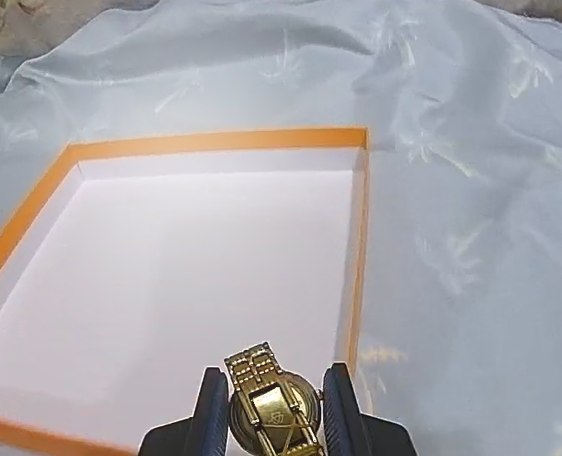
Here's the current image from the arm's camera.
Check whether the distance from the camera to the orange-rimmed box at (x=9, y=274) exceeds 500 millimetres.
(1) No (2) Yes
(1)
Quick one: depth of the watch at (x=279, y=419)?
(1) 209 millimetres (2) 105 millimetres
(2)
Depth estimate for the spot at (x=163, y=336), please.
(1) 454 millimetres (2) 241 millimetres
(2)
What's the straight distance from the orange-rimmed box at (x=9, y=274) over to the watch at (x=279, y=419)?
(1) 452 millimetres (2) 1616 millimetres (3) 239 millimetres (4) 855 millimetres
(3)
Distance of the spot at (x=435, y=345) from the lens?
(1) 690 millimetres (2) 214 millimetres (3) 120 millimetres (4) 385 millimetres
(2)
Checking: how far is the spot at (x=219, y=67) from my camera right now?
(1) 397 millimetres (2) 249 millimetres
(1)
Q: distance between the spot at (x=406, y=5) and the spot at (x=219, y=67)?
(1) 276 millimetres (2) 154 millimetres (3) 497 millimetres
(2)
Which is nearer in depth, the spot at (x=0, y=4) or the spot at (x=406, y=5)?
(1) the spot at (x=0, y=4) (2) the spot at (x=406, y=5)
(2)
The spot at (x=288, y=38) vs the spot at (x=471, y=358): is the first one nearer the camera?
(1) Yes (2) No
(2)
